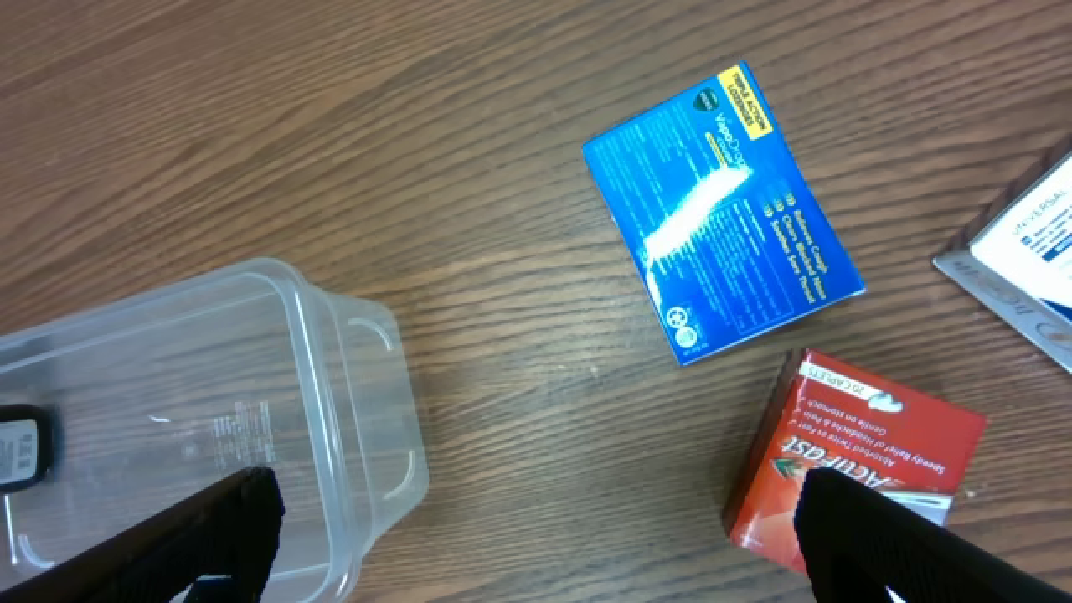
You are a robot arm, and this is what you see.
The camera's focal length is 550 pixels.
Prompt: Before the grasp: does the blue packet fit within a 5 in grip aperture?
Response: Yes.

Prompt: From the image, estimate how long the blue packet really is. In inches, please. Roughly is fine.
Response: 4 in.

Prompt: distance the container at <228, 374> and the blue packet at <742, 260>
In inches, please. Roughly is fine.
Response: 12 in.

